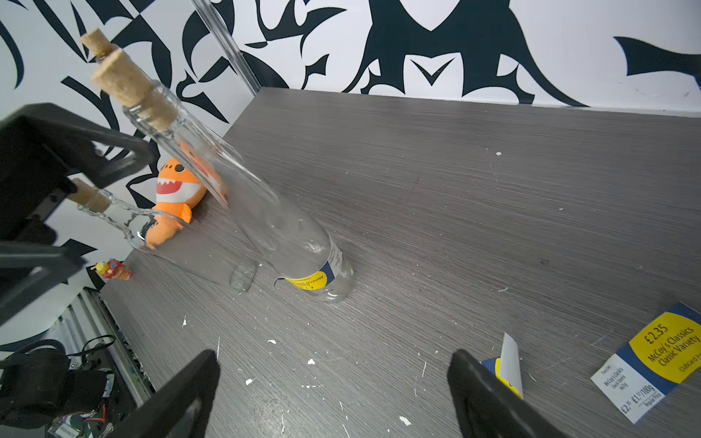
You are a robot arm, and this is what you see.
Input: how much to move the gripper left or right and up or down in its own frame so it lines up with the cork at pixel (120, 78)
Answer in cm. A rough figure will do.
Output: left 11 cm, up 9 cm
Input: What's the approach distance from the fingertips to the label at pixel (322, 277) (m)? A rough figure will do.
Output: about 0.17 m
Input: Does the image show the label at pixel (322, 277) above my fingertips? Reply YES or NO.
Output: YES
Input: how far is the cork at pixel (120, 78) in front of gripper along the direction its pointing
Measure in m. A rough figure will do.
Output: about 0.08 m
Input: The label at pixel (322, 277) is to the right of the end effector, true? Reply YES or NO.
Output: NO
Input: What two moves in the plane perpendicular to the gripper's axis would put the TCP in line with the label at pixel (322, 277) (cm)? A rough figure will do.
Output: left 2 cm, down 10 cm
